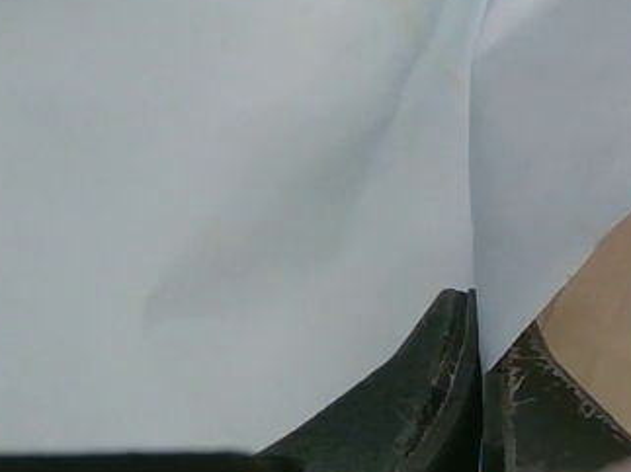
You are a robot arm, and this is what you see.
range to the paper bag seen at <81, 80>: 0.289 m
additional distance the spot at <504, 313> beyond the spot at <499, 420>: 0.035 m
Euclidean the paper bag seen at <81, 80>–the spot at <504, 313>: 0.204 m
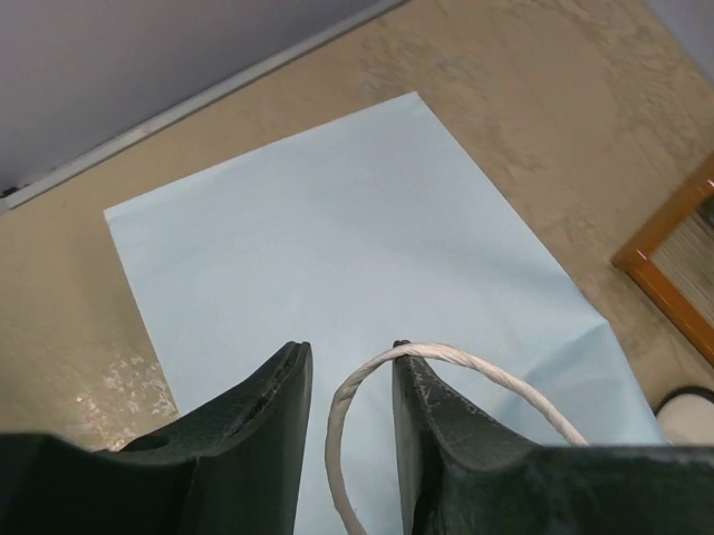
range to the spot at <437, 164>: 0.423 m
additional distance the spot at <350, 152> beyond the spot at <395, 488>: 0.069 m
Euclidean the spot at <350, 152>–the spot at <575, 90>: 0.237 m
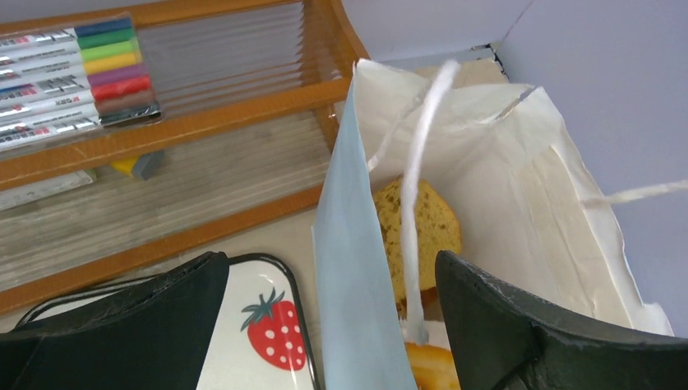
range to the spot at <540, 44>: 0.549 m
additional distance the spot at <263, 39> beyond the spot at <511, 104>: 0.188 m
Euclidean the spot at <93, 258>–the spot at <195, 16>: 0.270 m
